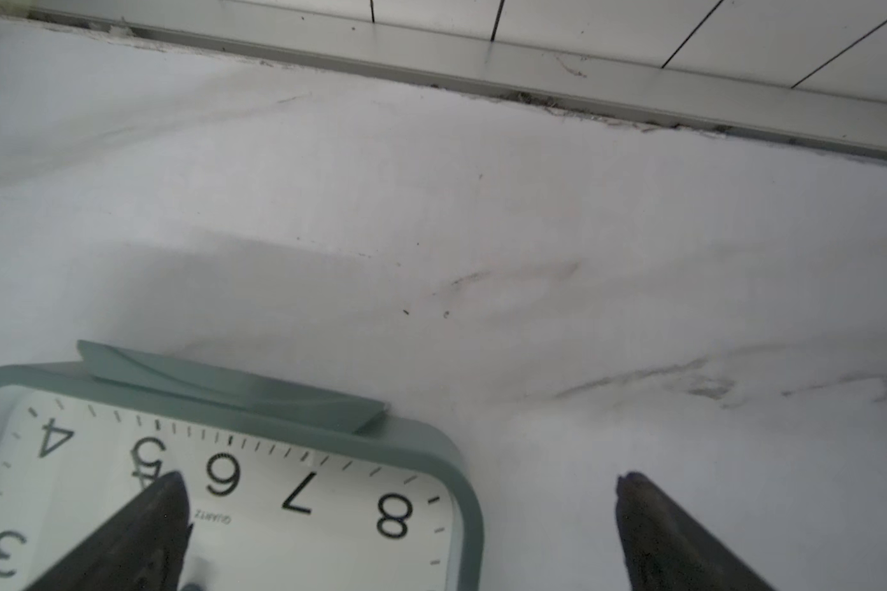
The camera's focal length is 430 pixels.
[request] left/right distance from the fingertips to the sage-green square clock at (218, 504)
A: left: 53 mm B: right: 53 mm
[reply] A
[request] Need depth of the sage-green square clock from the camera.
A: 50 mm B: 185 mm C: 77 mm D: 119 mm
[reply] D
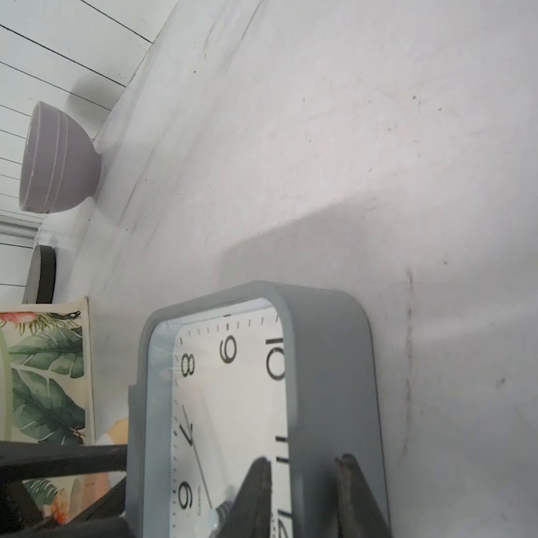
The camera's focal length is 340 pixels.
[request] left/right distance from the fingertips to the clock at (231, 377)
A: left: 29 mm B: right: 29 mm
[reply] A
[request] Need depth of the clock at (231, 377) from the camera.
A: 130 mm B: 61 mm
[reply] A
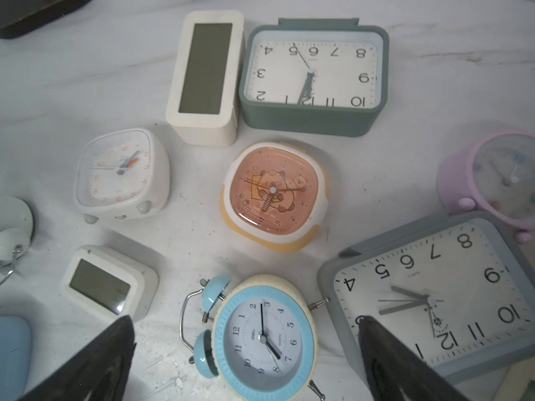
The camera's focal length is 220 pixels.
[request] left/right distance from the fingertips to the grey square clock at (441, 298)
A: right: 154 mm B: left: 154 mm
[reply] A
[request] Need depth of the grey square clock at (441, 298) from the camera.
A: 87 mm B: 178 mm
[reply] B
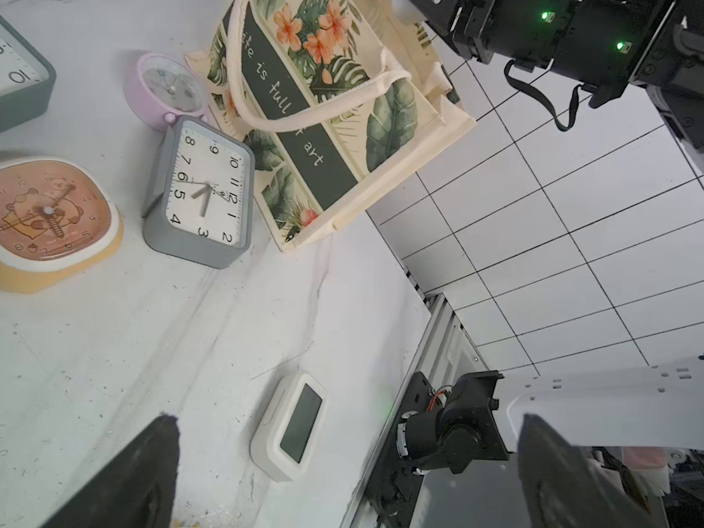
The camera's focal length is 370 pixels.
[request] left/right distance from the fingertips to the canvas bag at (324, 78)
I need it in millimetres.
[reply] left: 15 mm
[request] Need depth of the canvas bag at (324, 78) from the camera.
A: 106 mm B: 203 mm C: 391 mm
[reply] C
